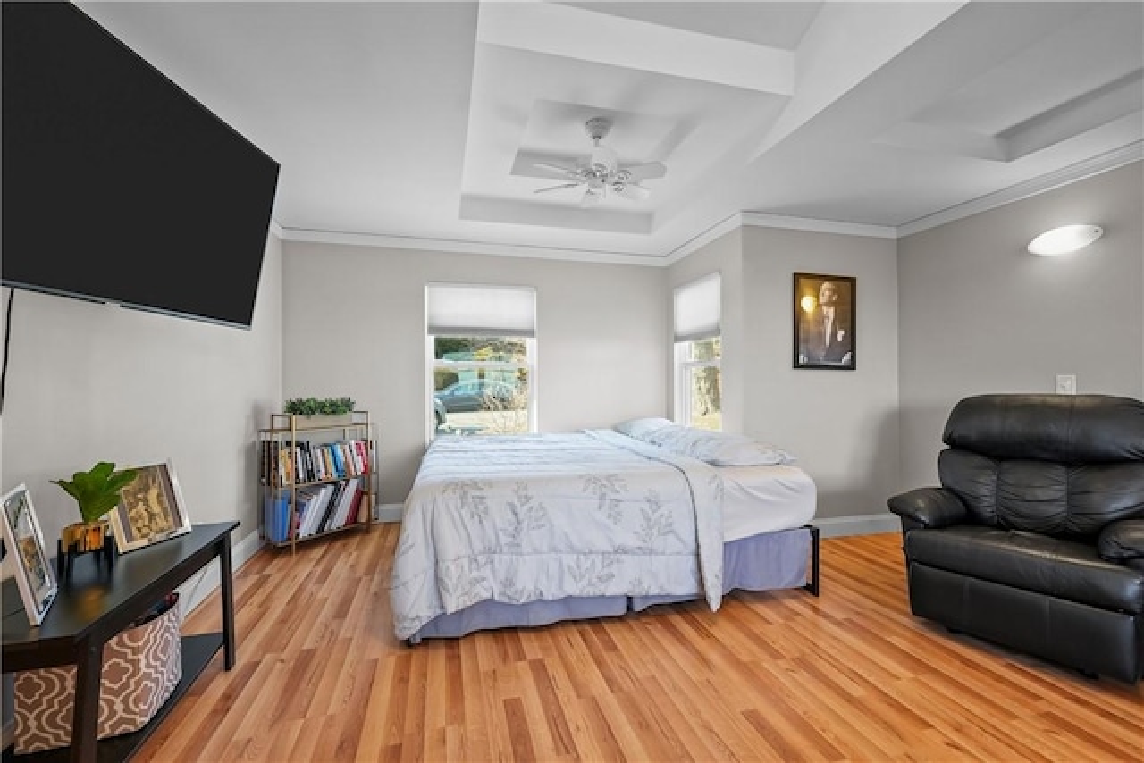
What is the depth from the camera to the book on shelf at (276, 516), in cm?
343.9
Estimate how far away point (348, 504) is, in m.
3.744
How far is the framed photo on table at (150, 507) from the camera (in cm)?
183.8
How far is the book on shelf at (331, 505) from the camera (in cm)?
366.6
